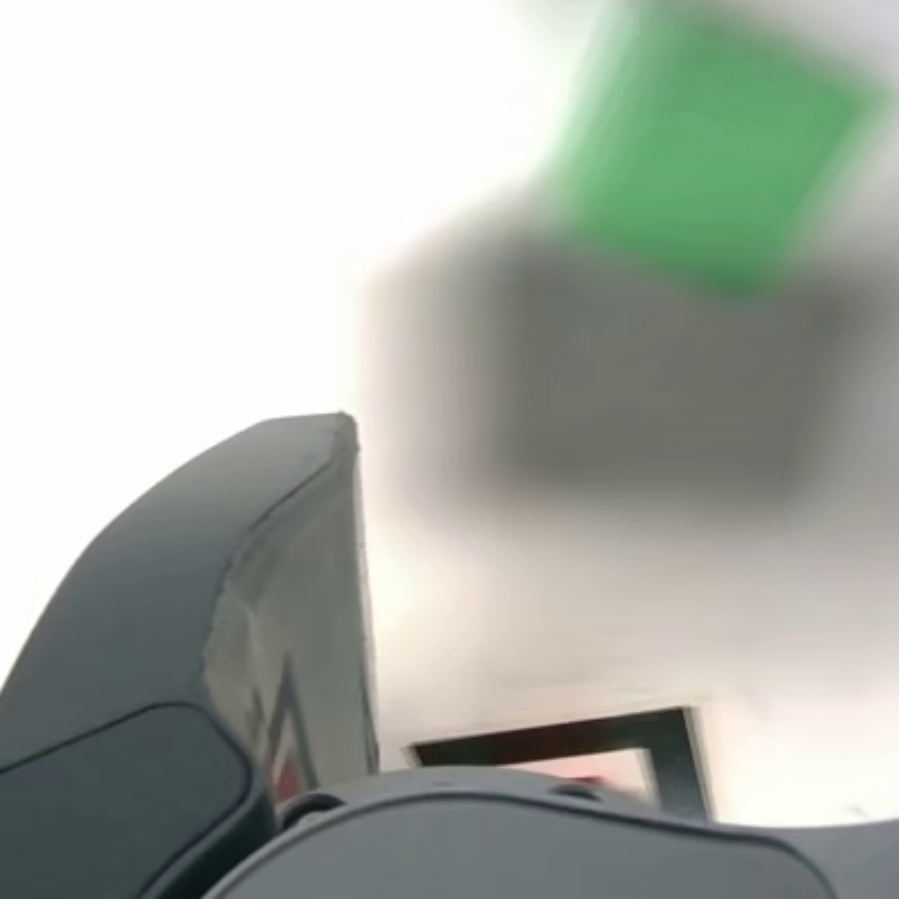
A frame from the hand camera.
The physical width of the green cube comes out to 54 mm.
